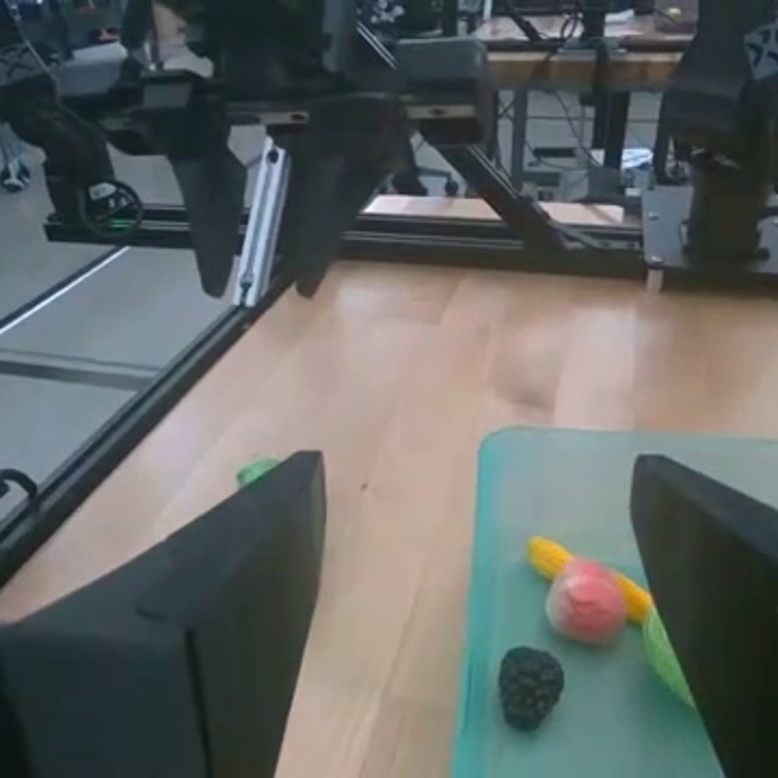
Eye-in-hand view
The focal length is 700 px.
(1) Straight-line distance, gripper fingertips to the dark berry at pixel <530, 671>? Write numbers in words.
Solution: seventeen centimetres
